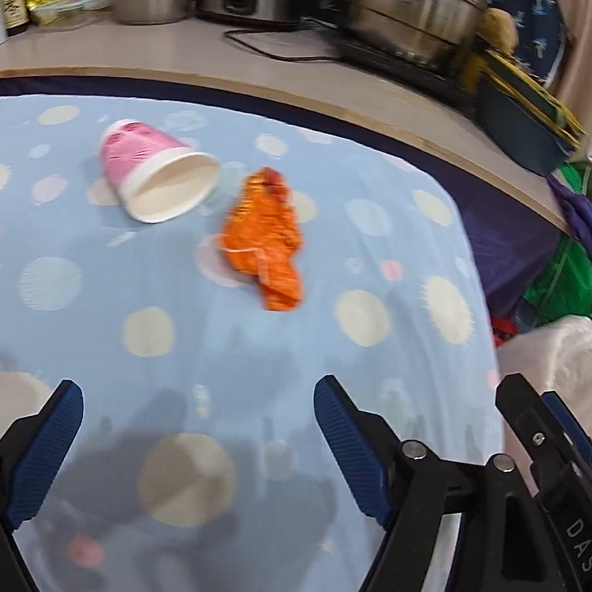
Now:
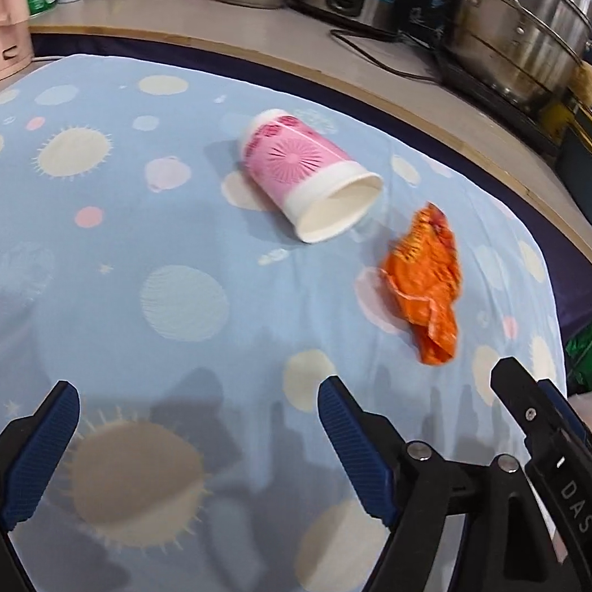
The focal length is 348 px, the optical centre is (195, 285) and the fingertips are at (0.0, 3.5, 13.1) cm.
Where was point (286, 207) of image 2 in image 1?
[121, 197]
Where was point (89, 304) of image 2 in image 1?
out of view
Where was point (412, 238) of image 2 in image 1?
[242, 200]
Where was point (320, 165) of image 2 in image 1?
[146, 157]
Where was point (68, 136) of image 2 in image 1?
out of view
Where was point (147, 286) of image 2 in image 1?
[24, 274]
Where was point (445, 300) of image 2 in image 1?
[279, 248]
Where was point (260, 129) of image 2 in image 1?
[107, 139]
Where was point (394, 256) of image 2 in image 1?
[227, 220]
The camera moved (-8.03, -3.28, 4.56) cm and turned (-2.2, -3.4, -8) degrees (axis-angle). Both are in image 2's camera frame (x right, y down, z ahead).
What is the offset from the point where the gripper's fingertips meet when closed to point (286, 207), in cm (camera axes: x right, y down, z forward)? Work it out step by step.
Same point in image 1: (121, 197)
Lens distortion: small
Corrected for the turn = (121, 197) rotated by (2.2, 3.4, 8) degrees = (155, 176)
Disparity in x = 155 − 286 = -131 px
Pixels from centre = 155 − 195 = -40 px
Depth = (focal length × move right − pixels from centre × move ahead) / disparity = (348 × (-8.03) − (-40) × 4.56) / (-131) = (-2794.44 − (-182.4)) / (-131) = -2612.04 / (-131) = 19.9 cm
Right of the camera ≈ 5.4 cm
Down from the camera ≈ -4.7 cm
From the fingertips = (right, down, depth) − fingertips = (5.4, -4.7, 19.9) − (0.0, 3.5, 13.1) = (5.4, -8.2, 6.8) cm
Is that point where the fingertips would close? no
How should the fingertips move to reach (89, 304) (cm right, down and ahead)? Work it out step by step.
Same point in image 1: out of view, so can't triangulate
Estimated depth ≈ 18.2 cm
Right of the camera ≈ -5.8 cm
Down from the camera ≈ 1.0 cm
From the fingertips = (right, down, depth) − fingertips = (-5.8, 1.0, 18.2) − (0.0, 3.5, 13.1) = (-5.8, -2.5, 5.1) cm
Is that point where the fingertips would close? no
